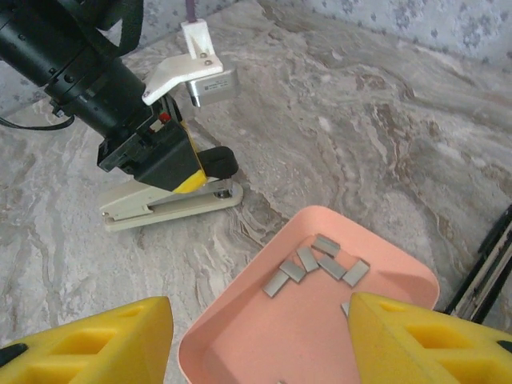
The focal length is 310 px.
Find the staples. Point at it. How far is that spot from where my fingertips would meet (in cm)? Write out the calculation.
Where the fingertips would meet: at (260, 310), depth ≈ 9.3 cm
Staples: at (307, 258), depth ≈ 30.3 cm
Forward = object depth - fingertip depth = 30.3 - 9.3 = 21.0 cm
Right of the fingertips ≈ 4.8 cm
Down from the fingertips ≈ 2.8 cm
Total distance = sqrt(forward^2 + right^2 + down^2) = sqrt(21.0^2 + 4.8^2 + 2.8^2) = 21.7 cm
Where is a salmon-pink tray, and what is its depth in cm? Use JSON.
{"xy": [240, 344], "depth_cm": 26.7}
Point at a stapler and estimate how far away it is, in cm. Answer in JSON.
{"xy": [172, 204], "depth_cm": 34.3}
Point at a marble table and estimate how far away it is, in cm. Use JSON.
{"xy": [360, 120], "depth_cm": 42.6}
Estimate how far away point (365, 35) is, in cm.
56.5
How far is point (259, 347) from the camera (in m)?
0.264
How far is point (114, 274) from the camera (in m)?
0.326
